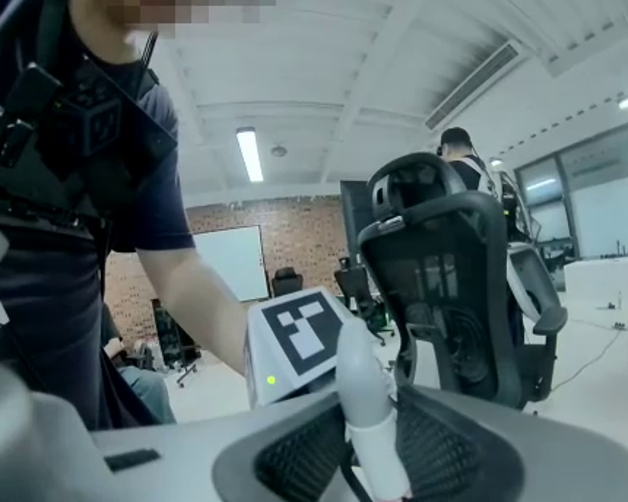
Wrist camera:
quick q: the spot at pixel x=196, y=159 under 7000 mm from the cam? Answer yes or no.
Yes

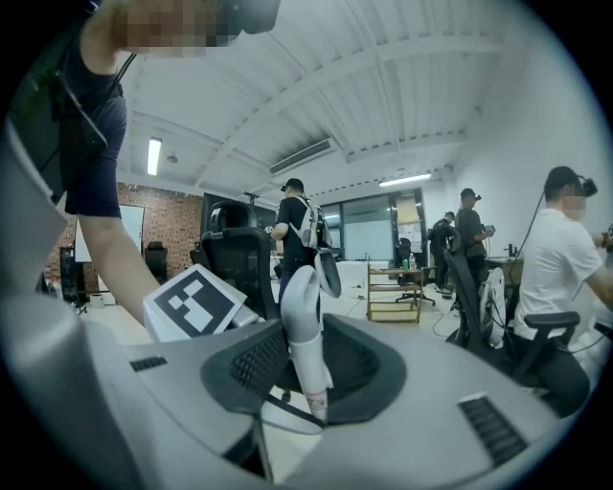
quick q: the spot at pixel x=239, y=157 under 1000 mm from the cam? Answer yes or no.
No

